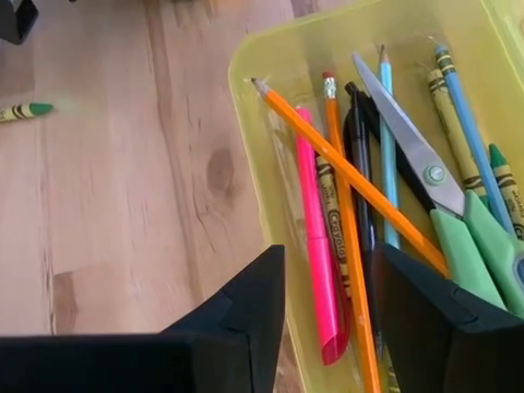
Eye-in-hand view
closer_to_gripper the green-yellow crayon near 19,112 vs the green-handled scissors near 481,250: green-handled scissors
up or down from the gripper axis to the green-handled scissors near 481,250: down
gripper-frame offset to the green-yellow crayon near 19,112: 19.2 cm to the left, 2.7 cm up, 13.7 cm forward
